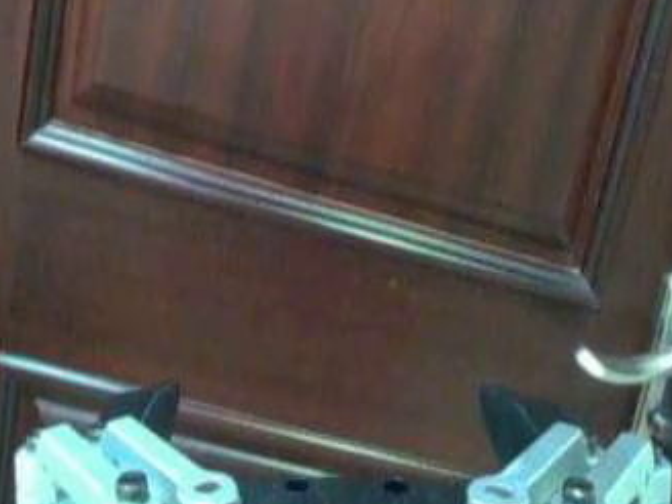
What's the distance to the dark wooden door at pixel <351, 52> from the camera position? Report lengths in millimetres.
511 mm.
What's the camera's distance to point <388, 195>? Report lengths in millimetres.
537 mm.
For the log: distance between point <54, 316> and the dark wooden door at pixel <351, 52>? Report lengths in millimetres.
285 mm.
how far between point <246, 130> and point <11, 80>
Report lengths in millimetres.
181 mm.
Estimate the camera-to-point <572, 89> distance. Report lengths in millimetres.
530 mm.
